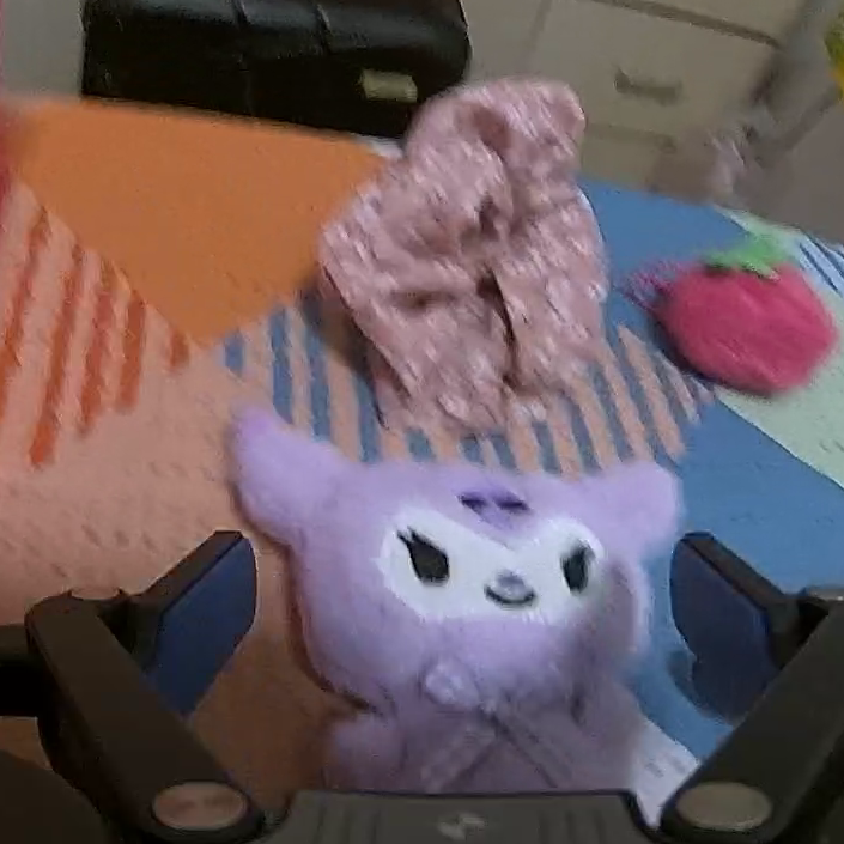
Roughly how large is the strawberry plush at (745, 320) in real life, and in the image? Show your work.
True size ≈ 5.2 cm
Opposite edges: (710, 256), (784, 391)
Size in the image = sqrt((784 - 710)^2 + (391 - 256)^2) = 154 px
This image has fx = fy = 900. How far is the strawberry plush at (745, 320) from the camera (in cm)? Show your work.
Distance from the camera = focal length * true size / size in the image = 900 * 5.2 / 154 = 30.4 cm
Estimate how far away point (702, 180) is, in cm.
114.1
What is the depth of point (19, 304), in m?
0.23
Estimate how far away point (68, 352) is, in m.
0.22
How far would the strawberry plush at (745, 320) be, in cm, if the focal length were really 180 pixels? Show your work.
Distance from the camera = focal length * true size / size in the image = 180 * 5.2 / 154 = 6.1 cm
